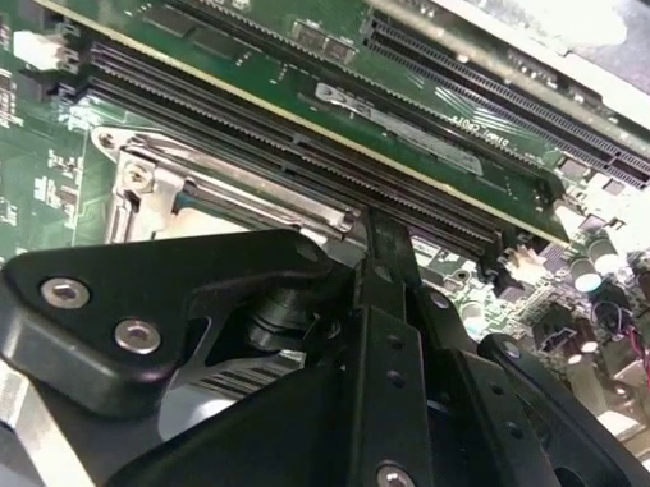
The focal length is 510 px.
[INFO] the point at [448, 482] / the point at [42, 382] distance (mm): 60
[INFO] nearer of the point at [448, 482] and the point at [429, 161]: point at [448, 482]
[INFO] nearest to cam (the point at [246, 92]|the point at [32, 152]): point at [246, 92]
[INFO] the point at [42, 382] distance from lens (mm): 69
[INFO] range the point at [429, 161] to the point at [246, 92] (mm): 47
